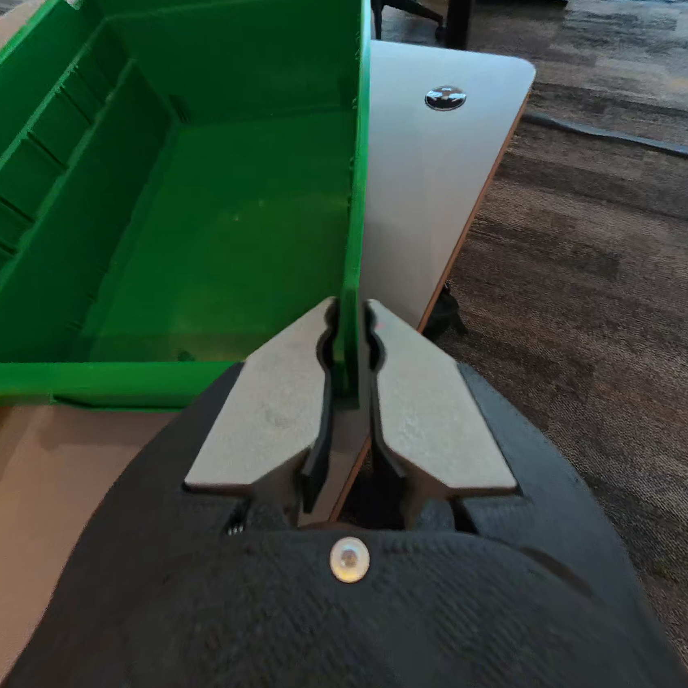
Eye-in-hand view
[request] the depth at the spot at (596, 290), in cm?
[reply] Its depth is about 99.0 centimetres.
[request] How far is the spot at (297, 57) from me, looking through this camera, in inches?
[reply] It's 10.1 inches away.
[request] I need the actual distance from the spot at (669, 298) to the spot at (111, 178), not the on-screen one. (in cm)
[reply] Estimated: 134.8 centimetres.
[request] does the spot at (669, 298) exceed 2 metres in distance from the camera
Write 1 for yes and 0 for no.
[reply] 0
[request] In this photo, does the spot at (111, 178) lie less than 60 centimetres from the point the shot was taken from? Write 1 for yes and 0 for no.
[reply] 1
